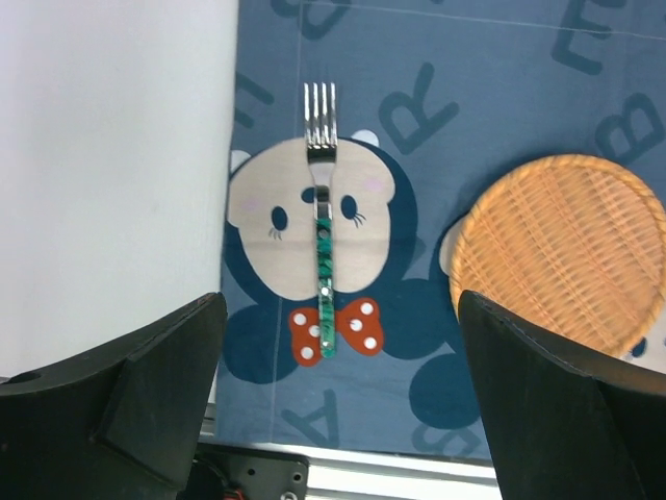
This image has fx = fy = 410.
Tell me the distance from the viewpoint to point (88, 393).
0.071 m
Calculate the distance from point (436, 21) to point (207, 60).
0.176 m
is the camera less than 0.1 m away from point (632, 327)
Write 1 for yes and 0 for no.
0
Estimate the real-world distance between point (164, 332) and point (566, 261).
0.324 m
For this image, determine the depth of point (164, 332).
0.103 m
